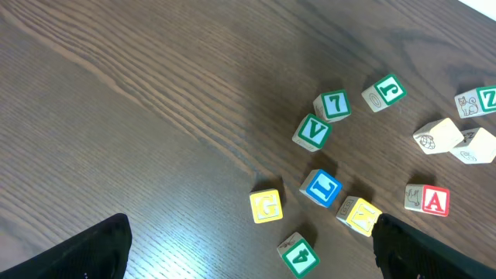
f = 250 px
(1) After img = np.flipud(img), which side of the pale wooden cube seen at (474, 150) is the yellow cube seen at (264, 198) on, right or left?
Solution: Left.
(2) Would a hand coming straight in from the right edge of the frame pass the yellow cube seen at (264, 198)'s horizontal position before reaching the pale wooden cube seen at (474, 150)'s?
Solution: No.
